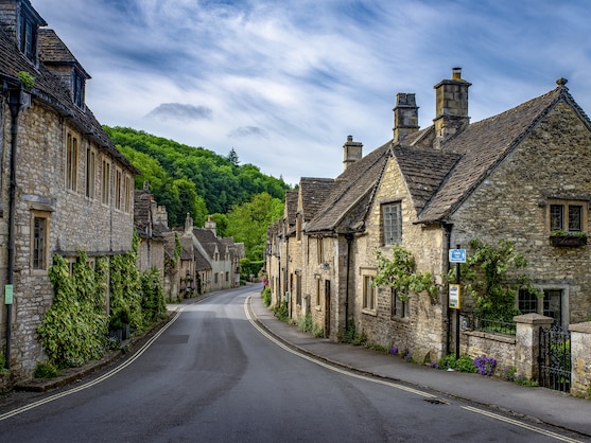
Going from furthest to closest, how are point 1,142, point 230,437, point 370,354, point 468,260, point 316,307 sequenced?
1. point 316,307
2. point 370,354
3. point 468,260
4. point 1,142
5. point 230,437

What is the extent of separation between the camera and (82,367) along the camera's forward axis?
16.7 meters

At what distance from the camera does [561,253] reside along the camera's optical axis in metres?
17.7

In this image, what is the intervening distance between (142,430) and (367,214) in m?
14.6

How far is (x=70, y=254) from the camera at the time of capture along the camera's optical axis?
17.4 m

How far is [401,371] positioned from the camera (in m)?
16.4

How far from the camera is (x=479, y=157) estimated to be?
745 inches

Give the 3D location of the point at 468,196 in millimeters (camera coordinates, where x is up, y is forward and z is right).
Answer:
(747, 16869, 5185)

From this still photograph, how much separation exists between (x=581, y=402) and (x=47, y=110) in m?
14.9

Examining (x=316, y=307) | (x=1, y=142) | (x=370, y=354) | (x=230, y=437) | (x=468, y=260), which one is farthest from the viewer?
(x=316, y=307)

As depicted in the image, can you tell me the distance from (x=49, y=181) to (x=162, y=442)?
919cm

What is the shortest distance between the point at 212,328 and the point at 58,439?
73.6 feet

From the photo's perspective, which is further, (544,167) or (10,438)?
(544,167)

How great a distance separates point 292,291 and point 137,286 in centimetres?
1101

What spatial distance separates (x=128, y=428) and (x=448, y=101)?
20022mm

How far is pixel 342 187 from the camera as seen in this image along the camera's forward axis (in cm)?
3348

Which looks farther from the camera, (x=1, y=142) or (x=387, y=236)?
(x=387, y=236)

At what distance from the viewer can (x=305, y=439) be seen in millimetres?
9350

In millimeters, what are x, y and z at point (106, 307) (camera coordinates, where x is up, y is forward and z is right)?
(-3431, 22622, -7488)

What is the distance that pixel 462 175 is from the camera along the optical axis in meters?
18.6

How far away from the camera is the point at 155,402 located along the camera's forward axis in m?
12.4

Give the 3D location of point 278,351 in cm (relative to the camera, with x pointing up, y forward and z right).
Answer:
(-522, 2277, -68)

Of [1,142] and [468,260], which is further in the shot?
[468,260]
